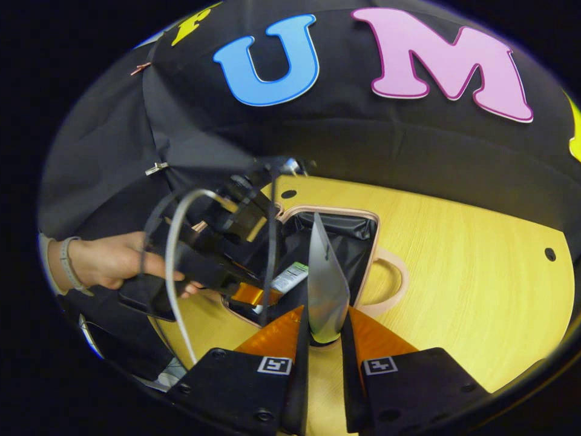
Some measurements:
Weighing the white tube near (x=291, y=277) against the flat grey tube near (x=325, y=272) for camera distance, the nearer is the flat grey tube.
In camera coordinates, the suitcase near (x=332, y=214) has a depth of 429 mm.
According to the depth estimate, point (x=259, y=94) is 430 mm from the camera.
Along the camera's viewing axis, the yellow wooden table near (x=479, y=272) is 240 mm out.
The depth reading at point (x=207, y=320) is 334 mm.
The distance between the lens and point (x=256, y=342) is 86 mm.
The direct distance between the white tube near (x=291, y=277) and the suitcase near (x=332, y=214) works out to 185 mm.
